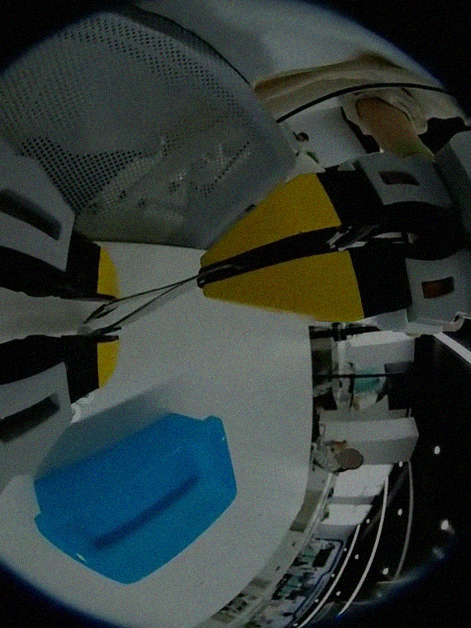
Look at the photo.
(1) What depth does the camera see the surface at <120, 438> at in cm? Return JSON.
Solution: {"answer_cm": 13.5}
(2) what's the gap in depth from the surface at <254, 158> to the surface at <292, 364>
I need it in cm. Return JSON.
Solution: {"answer_cm": 32.7}
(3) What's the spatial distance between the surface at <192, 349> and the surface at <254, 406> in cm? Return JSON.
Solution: {"answer_cm": 17.1}
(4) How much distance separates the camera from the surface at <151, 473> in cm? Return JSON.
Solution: {"answer_cm": 14.6}
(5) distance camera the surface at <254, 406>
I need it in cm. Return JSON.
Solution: {"answer_cm": 31.3}
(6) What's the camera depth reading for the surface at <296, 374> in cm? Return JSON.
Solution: {"answer_cm": 50.9}
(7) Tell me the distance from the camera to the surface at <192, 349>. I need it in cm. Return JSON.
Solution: {"answer_cm": 21.7}
